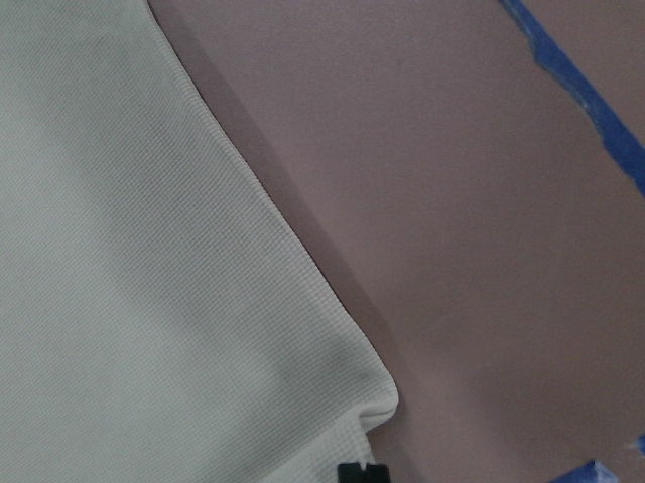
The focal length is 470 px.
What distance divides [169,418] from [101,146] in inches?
5.53

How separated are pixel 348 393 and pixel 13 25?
256mm

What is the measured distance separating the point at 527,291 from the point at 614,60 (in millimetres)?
90

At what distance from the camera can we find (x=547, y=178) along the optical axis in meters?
0.18

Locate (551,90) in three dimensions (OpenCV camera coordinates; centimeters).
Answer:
(8.6, -5.7, 17.5)

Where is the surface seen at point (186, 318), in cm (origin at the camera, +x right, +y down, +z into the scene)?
(-6.6, 3.8, 22.5)

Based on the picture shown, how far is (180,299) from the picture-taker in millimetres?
226

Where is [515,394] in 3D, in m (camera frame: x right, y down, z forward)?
(0.076, 0.062, 0.185)

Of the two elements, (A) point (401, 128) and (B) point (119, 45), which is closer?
(A) point (401, 128)

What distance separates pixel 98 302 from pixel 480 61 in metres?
0.21

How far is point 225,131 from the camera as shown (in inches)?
8.47

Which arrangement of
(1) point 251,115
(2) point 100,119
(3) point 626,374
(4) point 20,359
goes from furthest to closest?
(4) point 20,359, (2) point 100,119, (1) point 251,115, (3) point 626,374

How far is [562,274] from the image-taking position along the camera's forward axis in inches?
7.00

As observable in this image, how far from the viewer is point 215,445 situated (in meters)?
0.23

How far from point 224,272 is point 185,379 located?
0.190ft

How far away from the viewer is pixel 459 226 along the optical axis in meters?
0.19

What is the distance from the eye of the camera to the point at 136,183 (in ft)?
0.75

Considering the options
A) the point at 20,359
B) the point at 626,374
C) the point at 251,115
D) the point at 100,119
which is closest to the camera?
the point at 626,374

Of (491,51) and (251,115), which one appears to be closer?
(491,51)

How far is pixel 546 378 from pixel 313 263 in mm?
103

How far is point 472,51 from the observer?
18.3cm

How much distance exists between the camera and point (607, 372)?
0.575 ft
